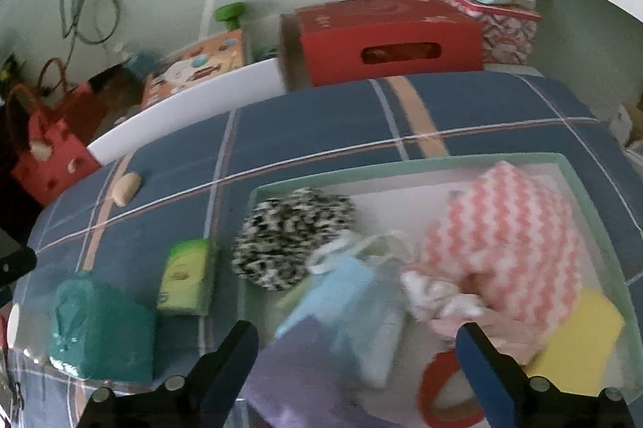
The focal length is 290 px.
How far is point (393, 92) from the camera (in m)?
0.331
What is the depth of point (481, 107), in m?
0.302
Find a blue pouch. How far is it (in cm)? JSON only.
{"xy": [349, 304], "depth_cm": 16.5}
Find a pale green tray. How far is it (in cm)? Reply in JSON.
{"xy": [593, 216], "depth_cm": 18.9}
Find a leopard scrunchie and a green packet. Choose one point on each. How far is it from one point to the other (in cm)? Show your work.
Leopard scrunchie: at (288, 234), depth ≈ 20.3 cm
Green packet: at (185, 276), depth ≈ 20.7 cm
Offset in the image plane ≈ 9.7 cm
Depth offset = 20.7 − 20.3 = 0.4 cm
Distance = √(offset in the image plane² + depth offset²) = √(9.7² + 0.4²) = 9.7 cm
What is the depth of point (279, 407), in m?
0.131
